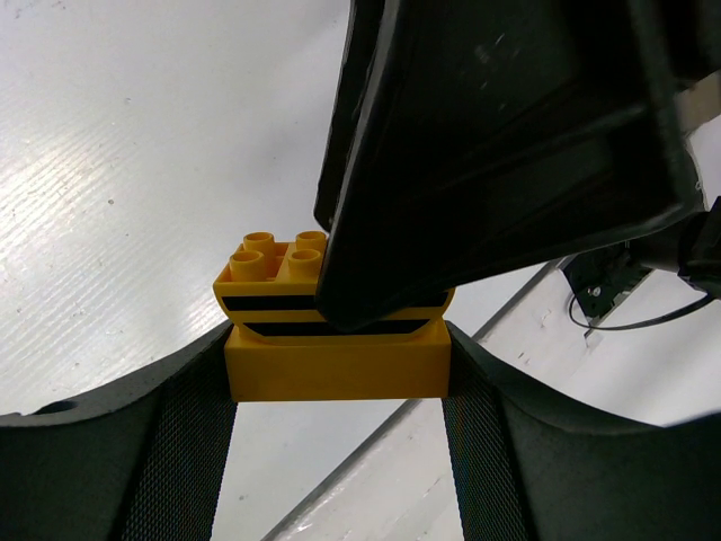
Q: the depth at the spot at pixel (665, 296)? (Unit: mm) Leave out the unit.
A: 524
Q: Which is closest to the camera between the spot at pixel (322, 150) and the yellow black-striped rounded lego at pixel (261, 295)?
A: yellow black-striped rounded lego at pixel (261, 295)
Q: The spot at pixel (225, 36): less than 200 mm from camera?
A: Nope
Q: Give me the range from the camera to the spot at pixel (327, 387). (Unit: mm) Leave out the unit.
A: 124
